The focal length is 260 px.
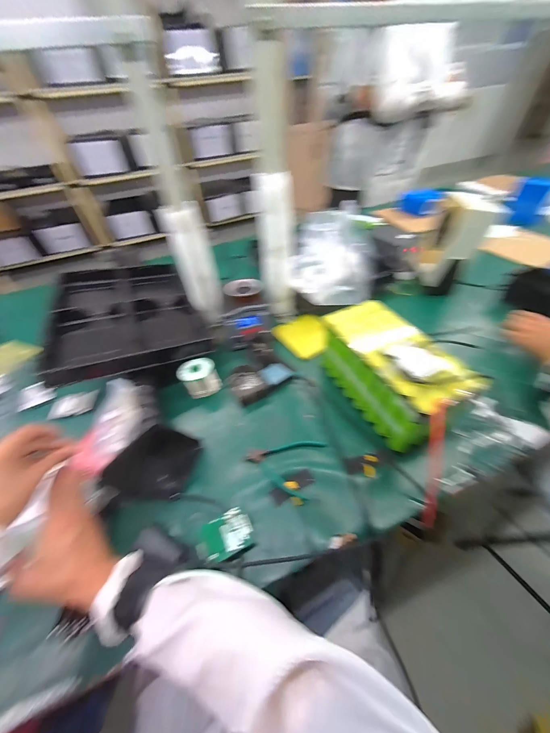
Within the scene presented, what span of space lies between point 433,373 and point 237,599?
405mm

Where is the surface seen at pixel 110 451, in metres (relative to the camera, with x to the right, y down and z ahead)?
(-0.259, 0.134, 0.408)

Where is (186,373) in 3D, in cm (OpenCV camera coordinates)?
(-19.7, 1.6, 58.0)

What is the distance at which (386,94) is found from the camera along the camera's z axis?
1.14 m

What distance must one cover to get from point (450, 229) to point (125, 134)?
8.342 ft

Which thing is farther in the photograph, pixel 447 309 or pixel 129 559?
pixel 447 309

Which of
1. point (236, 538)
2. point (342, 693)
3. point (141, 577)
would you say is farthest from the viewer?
point (236, 538)

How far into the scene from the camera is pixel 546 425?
1.675ft

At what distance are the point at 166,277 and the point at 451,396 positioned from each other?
85.2cm

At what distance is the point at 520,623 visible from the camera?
78.9 centimetres

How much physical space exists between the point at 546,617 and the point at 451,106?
6.707 feet

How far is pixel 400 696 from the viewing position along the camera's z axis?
20.7 cm

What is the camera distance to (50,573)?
29.0cm

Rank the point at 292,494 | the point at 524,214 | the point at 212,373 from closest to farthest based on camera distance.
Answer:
the point at 292,494, the point at 212,373, the point at 524,214

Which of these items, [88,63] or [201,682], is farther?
[88,63]

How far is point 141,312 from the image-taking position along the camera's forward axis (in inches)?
27.02

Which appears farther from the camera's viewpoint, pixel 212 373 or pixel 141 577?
pixel 212 373

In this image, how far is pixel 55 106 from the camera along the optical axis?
5.794 ft

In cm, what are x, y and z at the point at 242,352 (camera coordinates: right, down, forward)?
(-8.5, -3.6, 68.4)

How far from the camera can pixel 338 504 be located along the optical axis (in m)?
0.44

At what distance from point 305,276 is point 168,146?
229.1cm

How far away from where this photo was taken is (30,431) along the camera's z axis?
1.107 ft

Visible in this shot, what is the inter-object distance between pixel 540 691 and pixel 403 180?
2.06m
